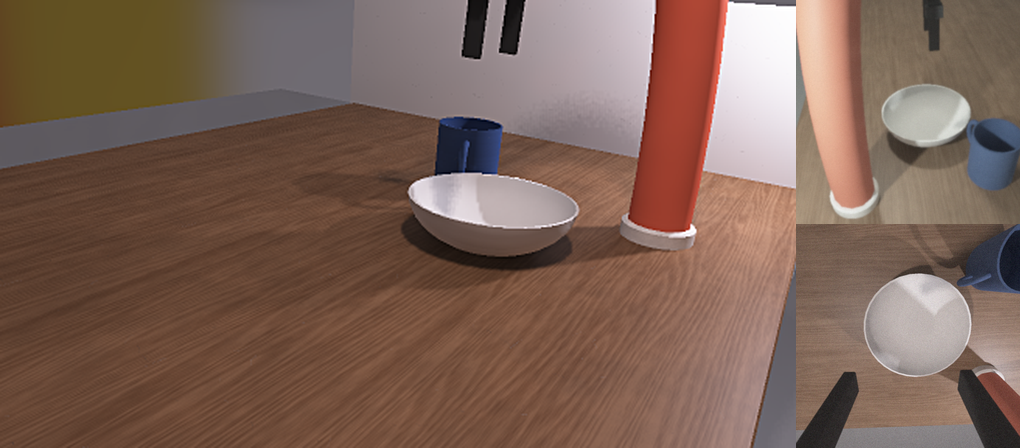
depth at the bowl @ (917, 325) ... 31.4 centimetres.
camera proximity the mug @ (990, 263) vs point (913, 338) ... The mug @ (990, 263).
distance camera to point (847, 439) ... 172.2 centimetres.
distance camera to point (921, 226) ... 25.6 centimetres.
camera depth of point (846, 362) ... 35.0 centimetres.
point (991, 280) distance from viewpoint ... 21.2 centimetres.
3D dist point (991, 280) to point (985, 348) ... 18.0 centimetres.
